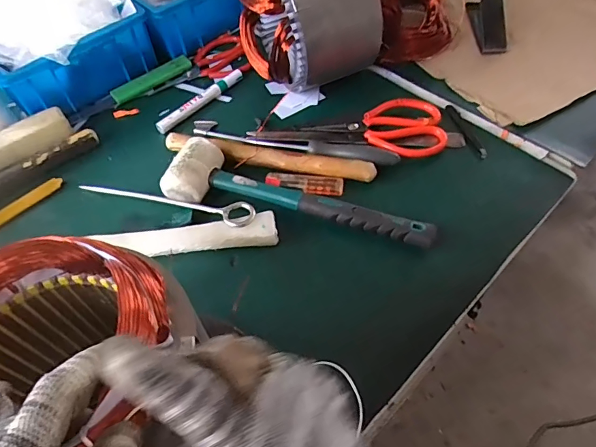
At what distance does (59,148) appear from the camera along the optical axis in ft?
1.722

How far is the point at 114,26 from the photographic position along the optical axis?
55.6cm

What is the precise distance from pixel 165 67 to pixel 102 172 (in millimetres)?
195

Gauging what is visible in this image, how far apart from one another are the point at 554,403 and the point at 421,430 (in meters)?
0.323

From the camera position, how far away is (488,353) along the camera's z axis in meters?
1.094

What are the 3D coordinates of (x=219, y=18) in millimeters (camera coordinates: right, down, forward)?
(-114, -297, 637)

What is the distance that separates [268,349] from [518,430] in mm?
1042

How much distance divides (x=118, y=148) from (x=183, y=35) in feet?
0.643

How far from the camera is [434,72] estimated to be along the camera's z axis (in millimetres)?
628

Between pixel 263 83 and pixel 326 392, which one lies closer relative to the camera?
pixel 326 392

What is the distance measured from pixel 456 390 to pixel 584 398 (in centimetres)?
29.3

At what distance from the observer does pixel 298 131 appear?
0.525 meters

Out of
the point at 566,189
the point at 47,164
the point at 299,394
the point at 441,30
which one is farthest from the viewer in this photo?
the point at 441,30

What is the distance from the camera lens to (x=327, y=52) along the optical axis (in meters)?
0.509

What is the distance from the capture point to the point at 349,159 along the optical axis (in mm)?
497

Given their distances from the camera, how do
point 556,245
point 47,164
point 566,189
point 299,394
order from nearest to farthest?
1. point 299,394
2. point 566,189
3. point 47,164
4. point 556,245

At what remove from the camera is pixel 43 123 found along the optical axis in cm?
52.9

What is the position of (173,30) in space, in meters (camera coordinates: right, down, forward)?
(-0.172, -0.266, 0.604)

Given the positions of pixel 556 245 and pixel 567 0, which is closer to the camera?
pixel 567 0

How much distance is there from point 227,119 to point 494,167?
33.1 centimetres

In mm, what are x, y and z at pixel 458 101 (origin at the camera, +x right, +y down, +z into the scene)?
(201, -154, 551)

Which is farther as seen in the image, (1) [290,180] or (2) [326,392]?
(1) [290,180]

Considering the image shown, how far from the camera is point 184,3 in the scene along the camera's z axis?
589 millimetres
